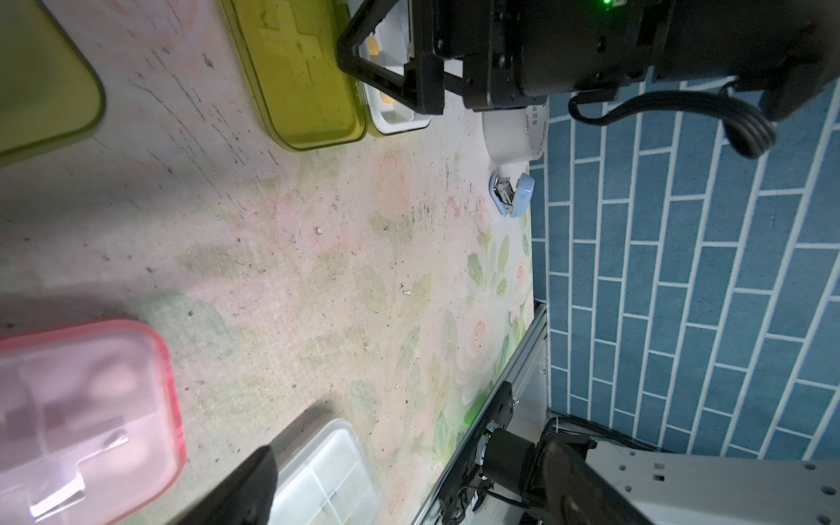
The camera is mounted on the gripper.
Move the jaws to point at the yellow-green lid at (310,106): how far each way? Left 0.058 m / up 0.096 m.
In this wrist-cam shot, is the pink lid at (92,431) on the left or the right side of the fingers? Left.
Depth of the pink lid at (92,431) from the viewer? 0.102 m.
I need the approach-axis distance from the fingertips to the yellow-green lid at (310,106). 0.132 m.
